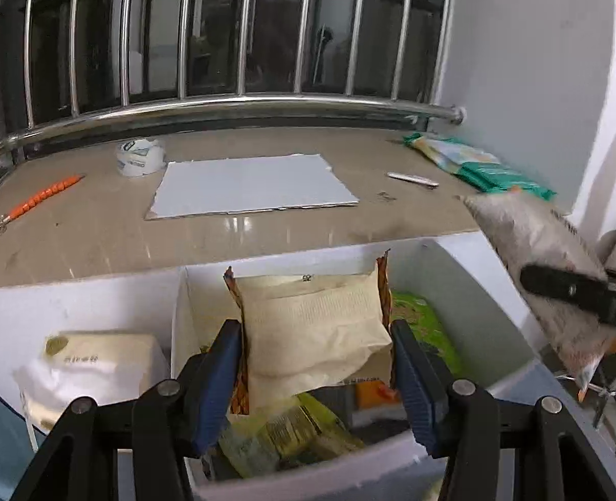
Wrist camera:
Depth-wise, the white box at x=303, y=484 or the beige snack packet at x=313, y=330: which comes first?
the beige snack packet
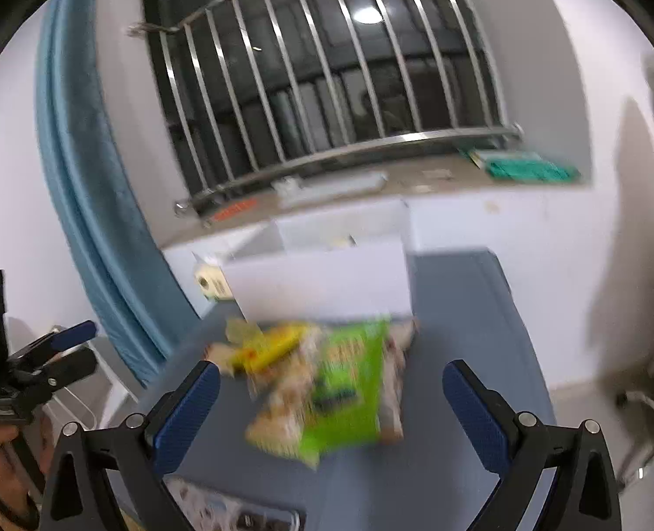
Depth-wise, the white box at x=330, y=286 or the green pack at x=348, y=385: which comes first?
the green pack
